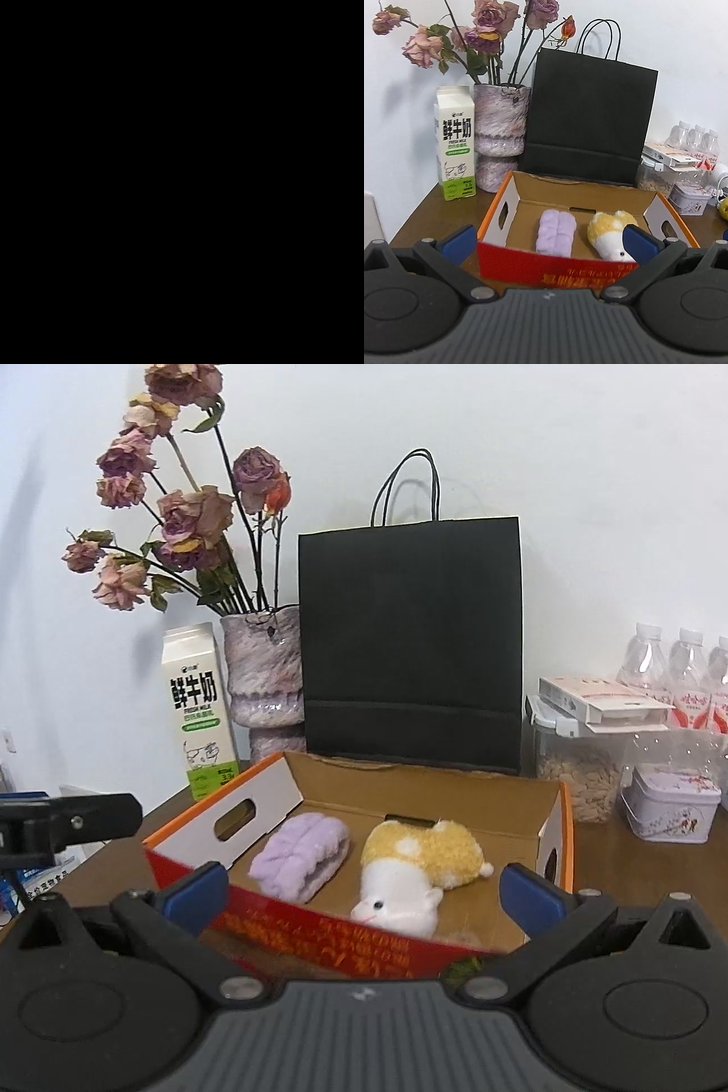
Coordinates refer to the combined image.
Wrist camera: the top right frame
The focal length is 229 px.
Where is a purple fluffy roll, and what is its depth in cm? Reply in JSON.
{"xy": [556, 232], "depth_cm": 33.5}
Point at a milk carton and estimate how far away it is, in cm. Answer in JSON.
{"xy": [457, 141], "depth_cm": 41.0}
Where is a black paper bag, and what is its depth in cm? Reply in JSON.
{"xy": [588, 119], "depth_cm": 44.8}
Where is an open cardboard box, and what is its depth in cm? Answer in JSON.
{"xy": [518, 264], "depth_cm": 26.0}
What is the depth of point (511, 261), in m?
0.259
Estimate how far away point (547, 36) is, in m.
0.456
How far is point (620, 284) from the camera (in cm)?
6.3
